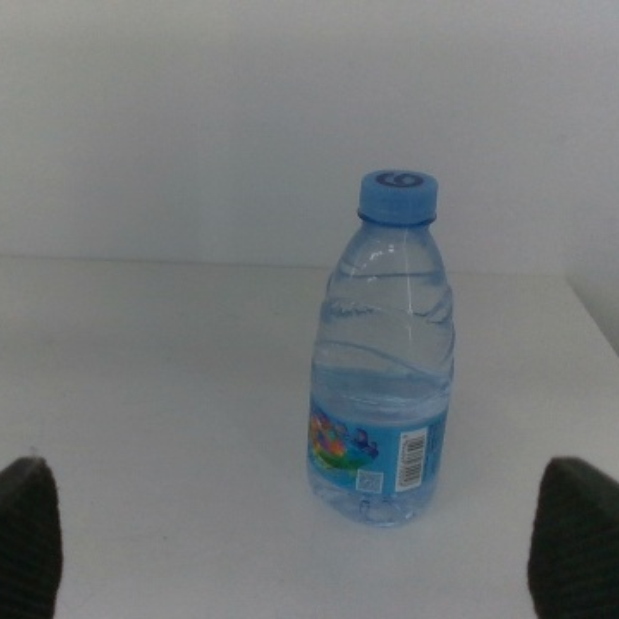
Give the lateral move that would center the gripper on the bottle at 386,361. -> right by 5.0 cm
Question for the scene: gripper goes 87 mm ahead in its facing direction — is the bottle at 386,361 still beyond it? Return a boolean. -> true
